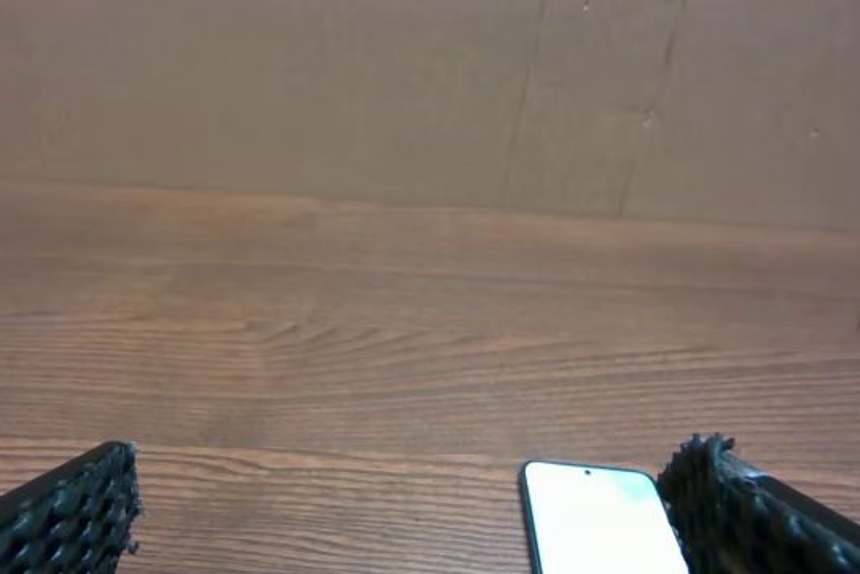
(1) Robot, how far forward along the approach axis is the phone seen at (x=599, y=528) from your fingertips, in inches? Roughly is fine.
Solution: It's 4 inches.
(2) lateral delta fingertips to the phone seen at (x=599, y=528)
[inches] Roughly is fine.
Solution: 4 inches right, approximately.
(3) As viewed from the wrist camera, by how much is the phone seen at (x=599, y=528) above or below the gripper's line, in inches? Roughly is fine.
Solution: A correction of 6 inches down.
